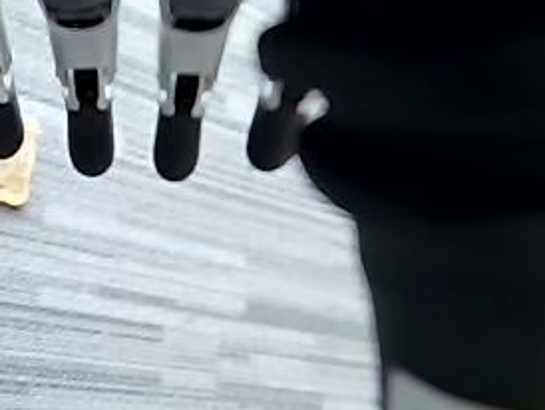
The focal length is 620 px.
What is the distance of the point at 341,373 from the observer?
87.8 centimetres

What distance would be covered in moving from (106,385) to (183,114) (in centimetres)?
54.8

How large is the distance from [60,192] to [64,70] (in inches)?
21.18

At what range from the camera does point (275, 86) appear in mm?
135

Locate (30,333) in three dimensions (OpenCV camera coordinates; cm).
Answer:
(-24.8, 13.2, 60.7)

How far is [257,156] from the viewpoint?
159mm

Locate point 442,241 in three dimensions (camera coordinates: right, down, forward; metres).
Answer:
(0.014, 0.003, 0.056)

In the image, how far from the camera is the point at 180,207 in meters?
0.760

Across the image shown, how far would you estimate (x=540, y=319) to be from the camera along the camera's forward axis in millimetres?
53

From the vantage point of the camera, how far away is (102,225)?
27.08 inches

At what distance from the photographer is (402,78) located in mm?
55

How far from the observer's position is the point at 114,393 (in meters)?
0.650

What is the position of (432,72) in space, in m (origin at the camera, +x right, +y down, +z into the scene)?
(0.012, -0.010, 0.053)

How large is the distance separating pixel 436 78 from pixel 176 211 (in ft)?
2.347

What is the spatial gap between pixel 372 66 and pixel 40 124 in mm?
674

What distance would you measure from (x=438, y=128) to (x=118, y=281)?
0.664m

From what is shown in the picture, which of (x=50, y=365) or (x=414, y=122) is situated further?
(x=50, y=365)

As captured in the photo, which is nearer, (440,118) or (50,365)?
(440,118)

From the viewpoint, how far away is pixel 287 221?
2.852 ft
